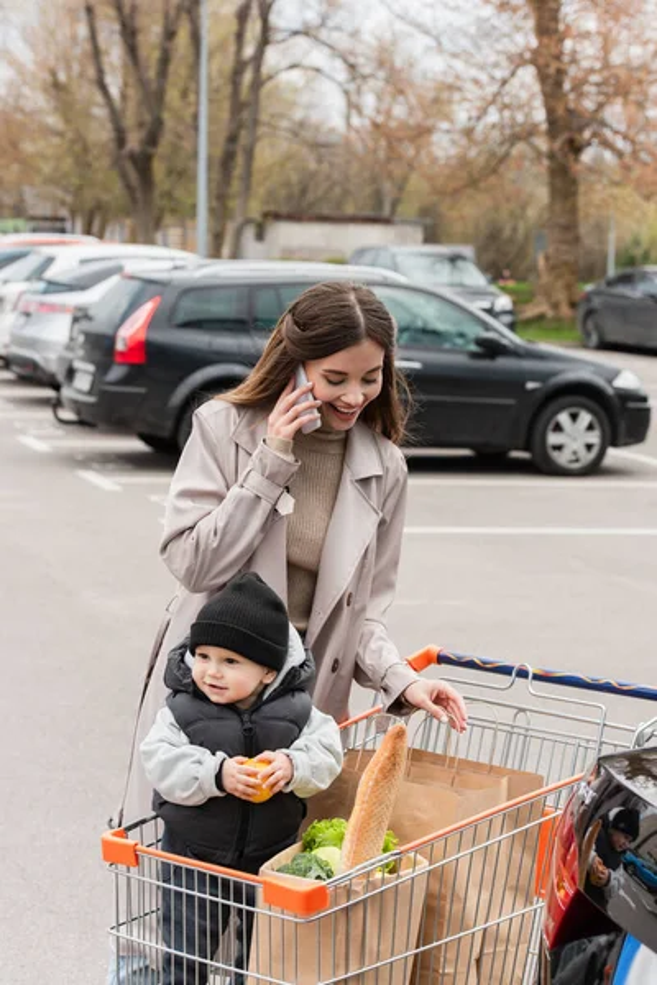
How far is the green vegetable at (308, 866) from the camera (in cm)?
264.6
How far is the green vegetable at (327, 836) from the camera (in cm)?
282.4
